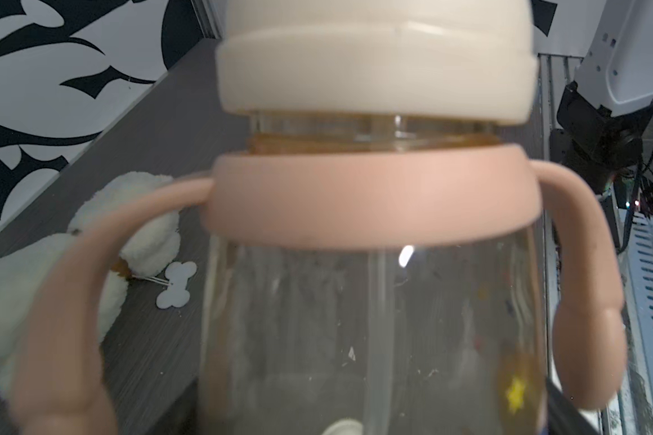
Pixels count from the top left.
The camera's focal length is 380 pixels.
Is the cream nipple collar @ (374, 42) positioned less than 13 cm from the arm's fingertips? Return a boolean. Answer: true
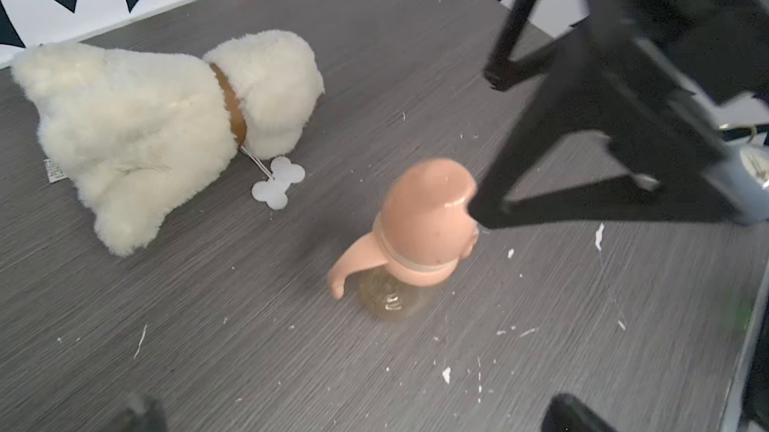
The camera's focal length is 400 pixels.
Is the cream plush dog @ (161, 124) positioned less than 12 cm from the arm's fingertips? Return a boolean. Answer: false
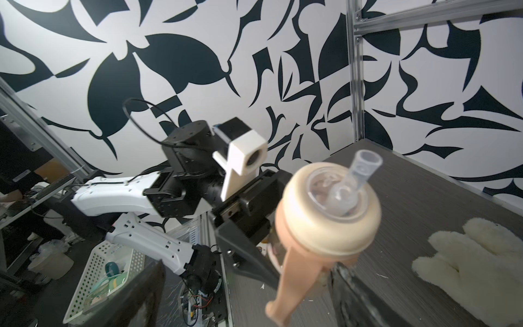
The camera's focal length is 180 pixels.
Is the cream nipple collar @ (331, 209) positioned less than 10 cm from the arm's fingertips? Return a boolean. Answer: true
